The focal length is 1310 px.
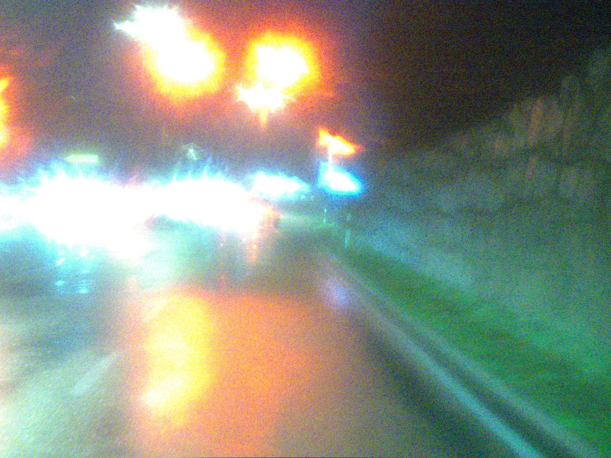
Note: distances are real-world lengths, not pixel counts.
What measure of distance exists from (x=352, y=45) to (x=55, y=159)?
51.9 ft

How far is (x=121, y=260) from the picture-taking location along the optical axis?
55954 mm

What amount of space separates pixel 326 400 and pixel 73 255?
4674 centimetres

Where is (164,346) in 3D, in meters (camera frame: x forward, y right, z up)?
(13.54, -1.46, -1.21)

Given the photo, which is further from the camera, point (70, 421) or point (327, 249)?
point (327, 249)

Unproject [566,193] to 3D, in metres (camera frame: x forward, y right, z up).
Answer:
(14.29, 2.84, 0.38)

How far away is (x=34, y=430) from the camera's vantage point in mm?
8379

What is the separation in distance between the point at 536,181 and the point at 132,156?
136ft

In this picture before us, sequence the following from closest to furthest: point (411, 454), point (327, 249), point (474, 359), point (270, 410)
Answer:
point (411, 454)
point (270, 410)
point (474, 359)
point (327, 249)

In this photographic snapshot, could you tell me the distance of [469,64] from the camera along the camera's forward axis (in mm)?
41567

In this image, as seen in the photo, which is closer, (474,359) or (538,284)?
(474,359)

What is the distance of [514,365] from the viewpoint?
11413 mm

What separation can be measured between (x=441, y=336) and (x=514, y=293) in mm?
1420

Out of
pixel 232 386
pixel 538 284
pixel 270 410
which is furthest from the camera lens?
pixel 538 284

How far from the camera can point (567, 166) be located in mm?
14375

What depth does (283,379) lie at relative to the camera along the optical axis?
1124 cm

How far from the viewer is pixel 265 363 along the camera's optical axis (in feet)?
39.8

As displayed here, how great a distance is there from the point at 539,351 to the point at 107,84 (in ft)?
149

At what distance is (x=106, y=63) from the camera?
55446 millimetres

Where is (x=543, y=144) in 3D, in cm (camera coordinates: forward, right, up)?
(1505, 273, 96)

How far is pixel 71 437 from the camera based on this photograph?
327 inches

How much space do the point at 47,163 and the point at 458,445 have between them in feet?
160

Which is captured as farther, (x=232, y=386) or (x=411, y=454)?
(x=232, y=386)
